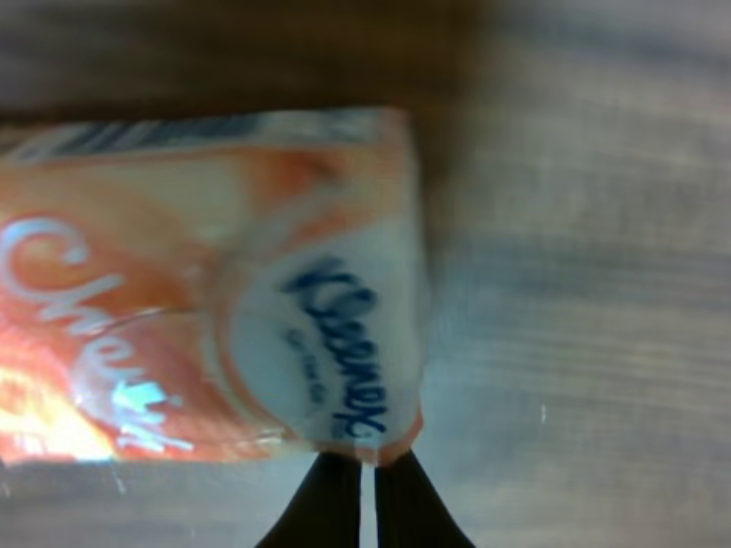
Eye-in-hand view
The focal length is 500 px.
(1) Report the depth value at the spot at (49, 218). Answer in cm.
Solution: 6.6 cm
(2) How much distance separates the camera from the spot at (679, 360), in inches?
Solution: 4.0 in
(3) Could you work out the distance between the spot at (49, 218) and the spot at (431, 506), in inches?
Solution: 2.5 in
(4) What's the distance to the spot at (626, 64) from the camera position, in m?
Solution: 0.069 m
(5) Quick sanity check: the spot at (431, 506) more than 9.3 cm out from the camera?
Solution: nope
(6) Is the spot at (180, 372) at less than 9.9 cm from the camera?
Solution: yep
